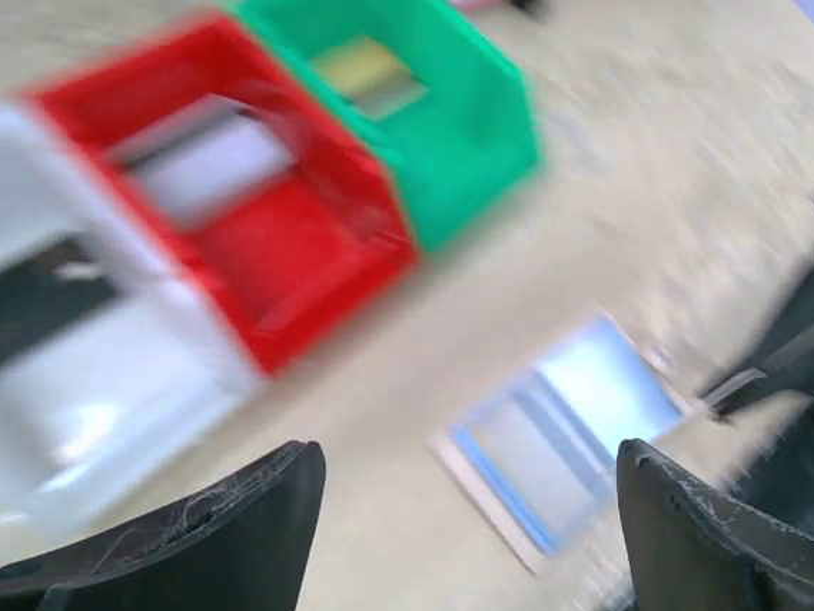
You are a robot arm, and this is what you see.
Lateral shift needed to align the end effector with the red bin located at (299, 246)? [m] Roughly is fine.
Left by 0.12 metres.
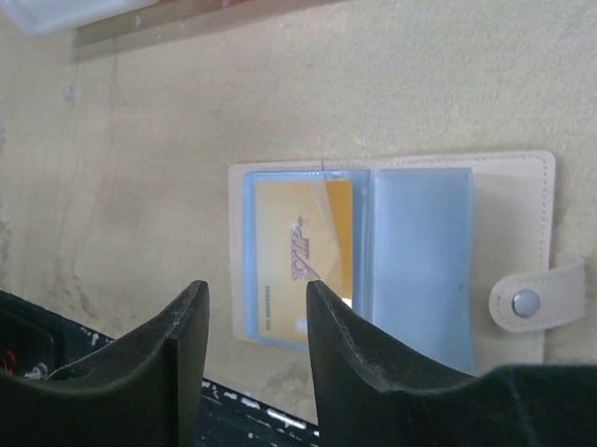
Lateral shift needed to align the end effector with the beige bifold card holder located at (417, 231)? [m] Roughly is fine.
Right by 0.07 metres.
